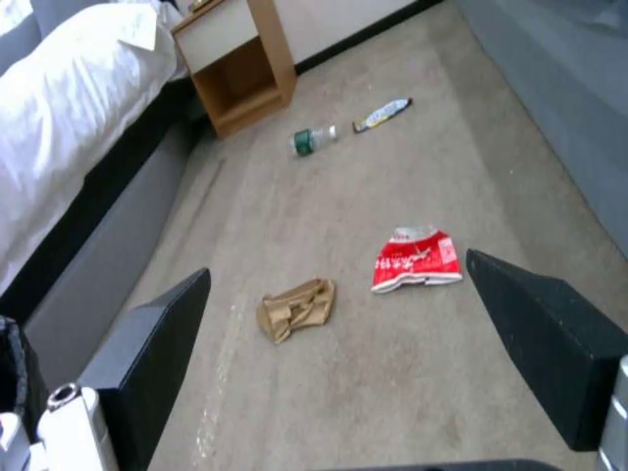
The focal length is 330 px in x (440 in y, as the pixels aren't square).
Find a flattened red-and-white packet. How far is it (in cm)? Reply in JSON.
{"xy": [413, 260], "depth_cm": 62.5}
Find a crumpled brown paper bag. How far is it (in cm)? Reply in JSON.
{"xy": [297, 309], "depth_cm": 66.5}
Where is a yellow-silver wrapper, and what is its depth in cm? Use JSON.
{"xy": [383, 114], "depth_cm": 106.9}
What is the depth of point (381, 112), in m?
1.07
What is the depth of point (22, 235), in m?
0.78
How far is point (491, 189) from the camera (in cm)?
68.2
